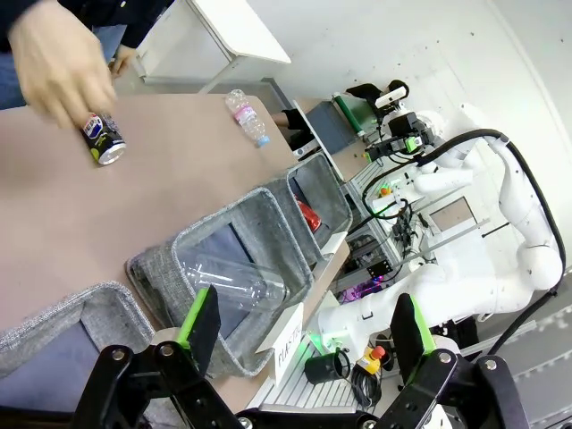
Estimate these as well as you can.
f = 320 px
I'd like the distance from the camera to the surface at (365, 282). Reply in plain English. From where the picture was taken, the surface at (365, 282) is about 2115 mm away.
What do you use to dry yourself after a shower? A towel
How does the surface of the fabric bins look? The bins have a mottled, heathered grey surface.
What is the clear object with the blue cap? A plastic bottle
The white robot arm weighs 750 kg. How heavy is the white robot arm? 750 kg
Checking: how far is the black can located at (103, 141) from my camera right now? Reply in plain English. The camera is separated from the black can located at (103, 141) by 437 mm.
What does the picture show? A robot gripper's view of a table with grey fabric bins and bottles, a person's hand reaching for a can, and a white robot arm to the side.
